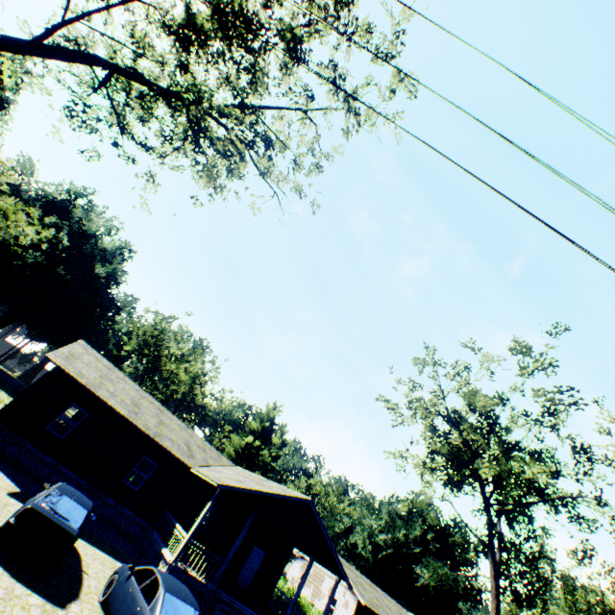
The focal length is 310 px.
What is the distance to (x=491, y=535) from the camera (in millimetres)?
20141

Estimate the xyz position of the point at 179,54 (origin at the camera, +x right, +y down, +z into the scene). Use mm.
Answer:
(-5384, -10627, 12906)

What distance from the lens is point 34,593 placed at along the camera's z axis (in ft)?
25.4

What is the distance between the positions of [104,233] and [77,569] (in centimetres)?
7399

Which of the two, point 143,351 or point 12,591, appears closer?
point 12,591

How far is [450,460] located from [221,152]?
25.6m

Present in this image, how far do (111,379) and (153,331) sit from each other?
3625 cm

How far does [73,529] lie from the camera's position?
9.07 metres

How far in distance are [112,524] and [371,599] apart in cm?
2689

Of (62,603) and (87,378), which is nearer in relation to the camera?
(62,603)

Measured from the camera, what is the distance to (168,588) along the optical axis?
8422mm

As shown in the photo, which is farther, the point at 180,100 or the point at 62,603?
the point at 180,100

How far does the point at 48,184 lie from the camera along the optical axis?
67562 mm

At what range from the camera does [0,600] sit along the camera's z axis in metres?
6.77

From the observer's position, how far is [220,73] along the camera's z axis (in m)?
13.5

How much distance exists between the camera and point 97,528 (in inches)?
607

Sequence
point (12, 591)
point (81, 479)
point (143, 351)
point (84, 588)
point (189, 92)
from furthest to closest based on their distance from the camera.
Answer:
point (143, 351), point (81, 479), point (189, 92), point (84, 588), point (12, 591)

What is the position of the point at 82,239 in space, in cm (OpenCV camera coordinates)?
(-4564, -1372, 6228)

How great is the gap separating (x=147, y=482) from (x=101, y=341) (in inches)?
2417

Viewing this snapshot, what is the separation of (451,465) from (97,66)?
2949cm

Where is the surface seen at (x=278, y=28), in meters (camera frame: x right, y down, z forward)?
(-0.97, -9.28, 10.23)

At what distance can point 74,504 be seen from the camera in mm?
9766

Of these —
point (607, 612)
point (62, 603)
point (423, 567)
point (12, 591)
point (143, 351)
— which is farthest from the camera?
point (143, 351)
